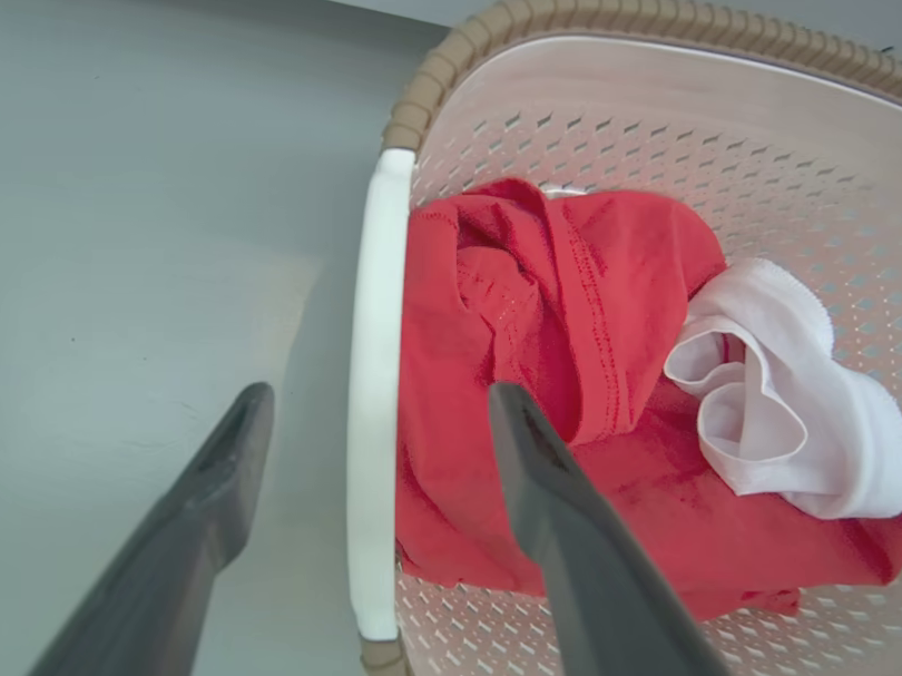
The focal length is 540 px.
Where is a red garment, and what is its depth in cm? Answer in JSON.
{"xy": [552, 282], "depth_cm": 20.1}
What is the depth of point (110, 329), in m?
0.25
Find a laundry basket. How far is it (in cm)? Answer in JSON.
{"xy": [854, 173], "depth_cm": 21.3}
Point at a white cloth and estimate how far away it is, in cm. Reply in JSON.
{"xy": [805, 438], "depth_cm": 20.9}
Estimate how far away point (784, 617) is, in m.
0.24
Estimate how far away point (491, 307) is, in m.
0.19
